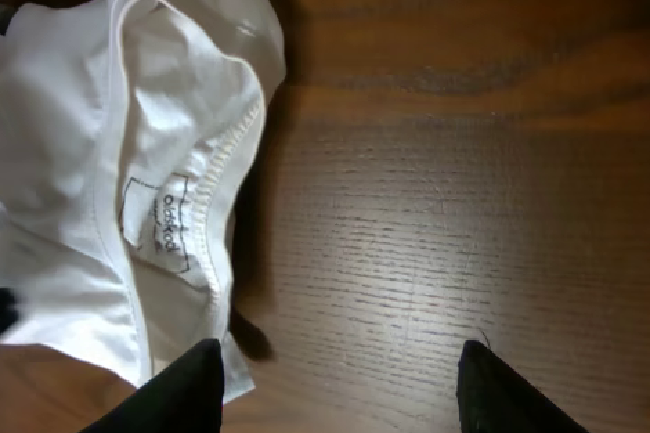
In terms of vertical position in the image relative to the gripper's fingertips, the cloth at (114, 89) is further up.
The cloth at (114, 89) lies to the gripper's left.
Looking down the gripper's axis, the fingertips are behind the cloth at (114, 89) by 13 centimeters.
